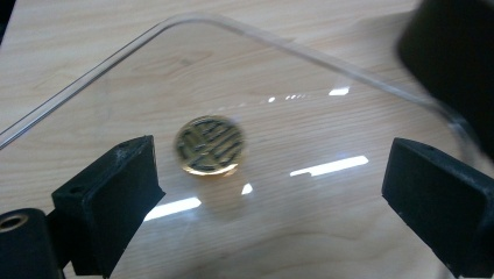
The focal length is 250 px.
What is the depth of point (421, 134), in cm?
16.2
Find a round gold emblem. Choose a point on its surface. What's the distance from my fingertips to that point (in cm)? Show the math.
Where the fingertips would meet: pixel (268, 156), depth ≈ 11.4 cm
Round gold emblem: pixel (211, 144), depth ≈ 11.8 cm
Ahead = object depth − fingertip depth = 11.8 − 11.4 = 0.4 cm
Right of the fingertips ≈ -2.6 cm
Down from the fingertips ≈ -0.5 cm
Distance = √(ahead² + right² + down²) = √(0.4² + (-2.6)² + (-0.5)²) = 2.7 cm
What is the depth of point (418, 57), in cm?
18.3
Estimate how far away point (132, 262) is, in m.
0.120
